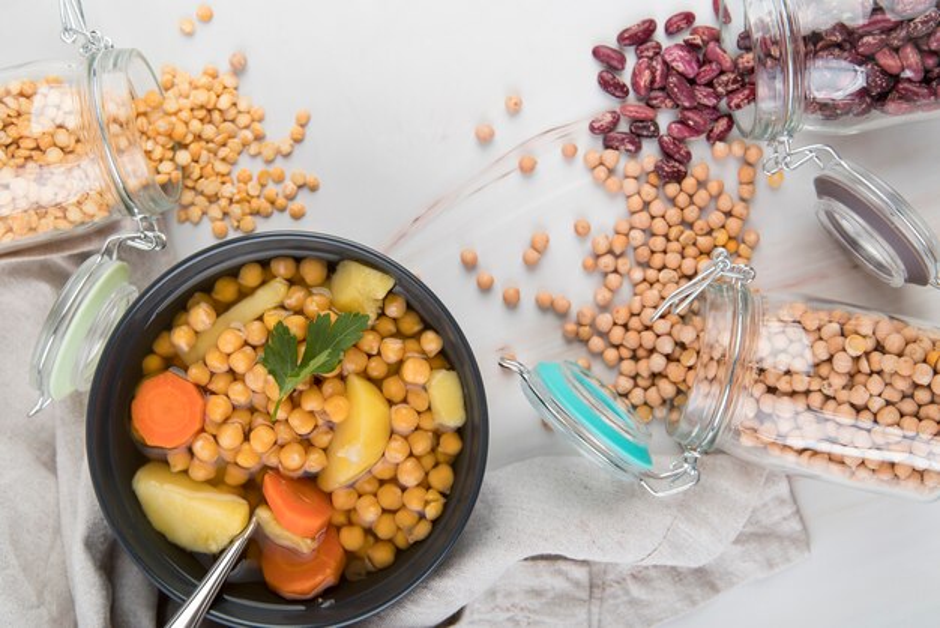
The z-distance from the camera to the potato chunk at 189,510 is 658 mm.
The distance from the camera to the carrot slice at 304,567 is 664 mm.
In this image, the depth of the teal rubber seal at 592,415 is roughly 658 mm.
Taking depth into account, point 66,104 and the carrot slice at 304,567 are 234 mm apart.
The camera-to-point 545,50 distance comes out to 749 mm.
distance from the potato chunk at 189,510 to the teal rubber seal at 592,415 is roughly 177 mm
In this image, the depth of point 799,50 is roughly 690 mm.
